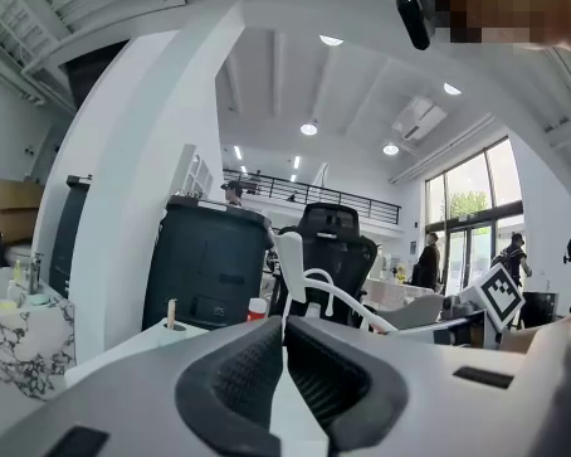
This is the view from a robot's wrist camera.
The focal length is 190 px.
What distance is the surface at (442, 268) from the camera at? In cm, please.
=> 452
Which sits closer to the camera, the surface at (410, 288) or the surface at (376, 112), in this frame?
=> surface at (410, 288)
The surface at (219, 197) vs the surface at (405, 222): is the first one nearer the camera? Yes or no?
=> yes
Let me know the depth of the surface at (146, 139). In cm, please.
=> 54
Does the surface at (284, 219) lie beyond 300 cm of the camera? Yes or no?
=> yes
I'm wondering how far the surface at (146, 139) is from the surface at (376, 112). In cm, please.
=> 614
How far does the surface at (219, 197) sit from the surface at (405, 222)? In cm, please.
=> 595
